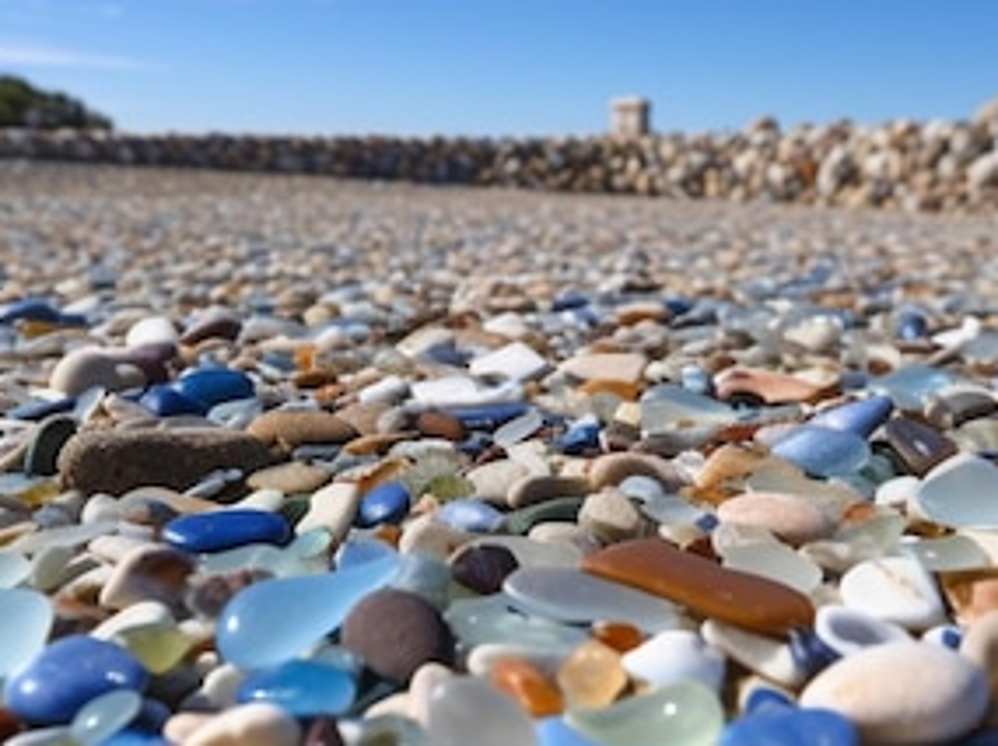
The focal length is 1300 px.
(1) how far away is the brown pebble seen at (155, 457) from the camera in this shot
Solution: 24.9 centimetres, roughly.
(2) Tell me the actual length of the brown pebble seen at (155, 457).
Solution: Probably 4.2 centimetres.
